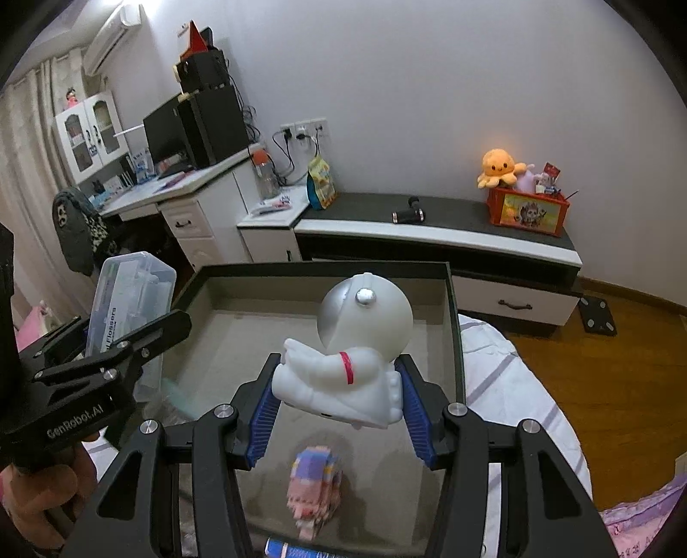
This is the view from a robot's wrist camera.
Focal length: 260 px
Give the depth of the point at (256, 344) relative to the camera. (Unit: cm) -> 26.3 centimetres
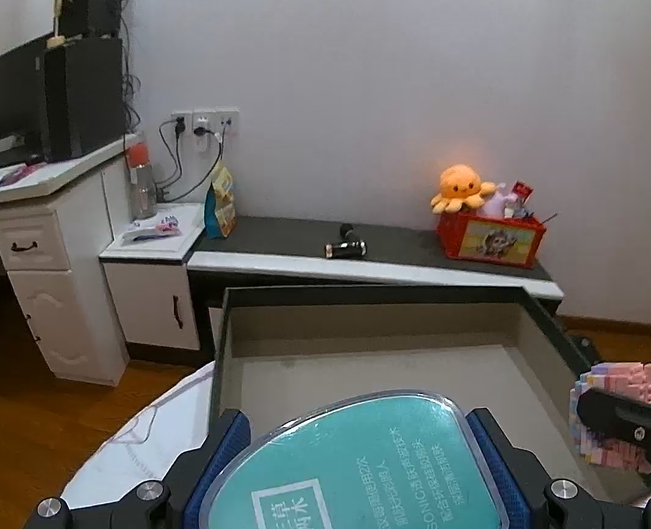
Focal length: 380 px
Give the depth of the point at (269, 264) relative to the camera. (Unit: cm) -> 105.0 centimetres
